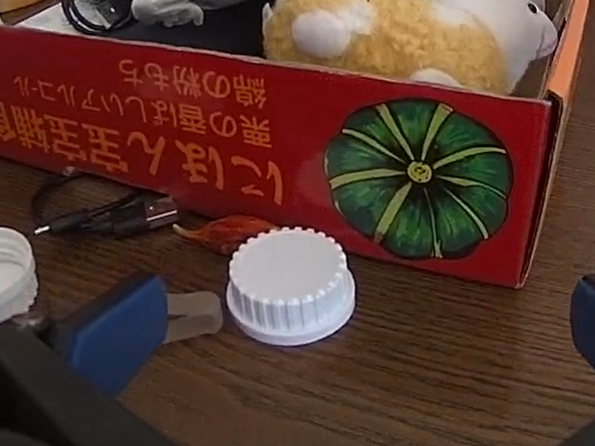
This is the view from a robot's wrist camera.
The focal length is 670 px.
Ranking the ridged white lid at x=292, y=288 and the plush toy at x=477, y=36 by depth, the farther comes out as the plush toy.
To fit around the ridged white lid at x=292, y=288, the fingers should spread 3.9 cm.
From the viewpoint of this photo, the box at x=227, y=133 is 22.2 cm away.
